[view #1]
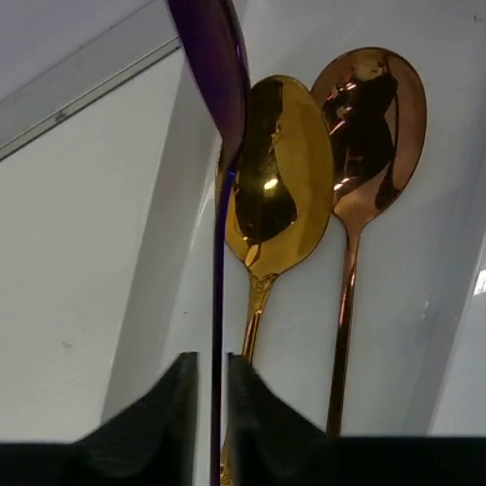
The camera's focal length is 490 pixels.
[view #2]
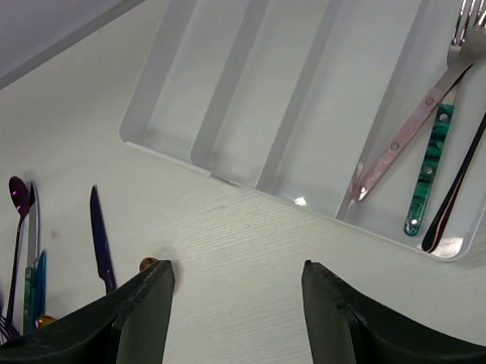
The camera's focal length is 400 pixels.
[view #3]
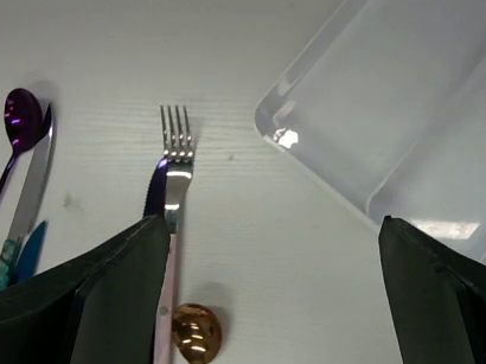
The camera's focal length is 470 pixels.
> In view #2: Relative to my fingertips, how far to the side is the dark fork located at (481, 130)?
right by 7.9 in
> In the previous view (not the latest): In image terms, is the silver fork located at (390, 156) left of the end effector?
no
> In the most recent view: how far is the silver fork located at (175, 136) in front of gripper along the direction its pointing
7.1 in
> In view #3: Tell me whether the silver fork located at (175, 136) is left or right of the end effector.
left
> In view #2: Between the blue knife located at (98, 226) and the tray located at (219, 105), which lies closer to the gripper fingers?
the tray
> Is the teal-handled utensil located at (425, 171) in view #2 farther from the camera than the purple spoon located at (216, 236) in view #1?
yes
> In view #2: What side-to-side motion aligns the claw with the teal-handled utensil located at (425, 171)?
right by 6.3 in
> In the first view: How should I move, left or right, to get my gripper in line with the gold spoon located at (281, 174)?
right
